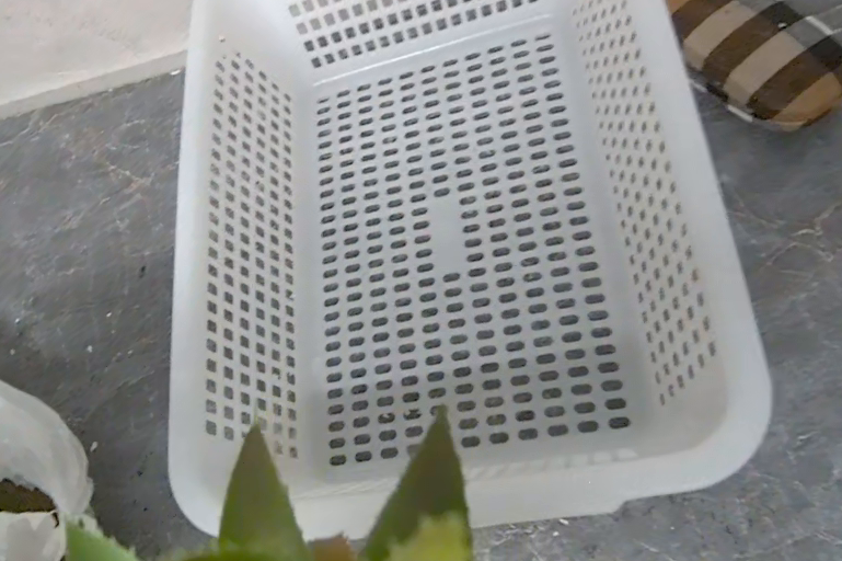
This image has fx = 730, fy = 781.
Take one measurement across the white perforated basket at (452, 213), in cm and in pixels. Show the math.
Physical size ≈ 26.6 cm
Edges: (176, 275), (703, 142)
Apparent size = √((703 - 176)² + (275 - 142)²) = 544 px
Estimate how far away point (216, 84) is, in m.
0.457
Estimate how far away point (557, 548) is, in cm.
38.2
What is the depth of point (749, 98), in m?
0.404
